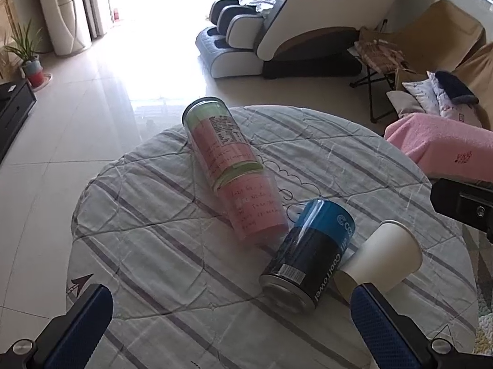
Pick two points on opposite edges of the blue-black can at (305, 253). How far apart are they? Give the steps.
Actual size ≈ 6.0 cm
Opposite edges: (284, 239), (334, 271)
Apparent size = √((334 - 284)² + (271 - 239)²) = 59 px
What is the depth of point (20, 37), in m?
1.459
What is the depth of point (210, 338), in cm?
26.8
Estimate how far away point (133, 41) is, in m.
2.082
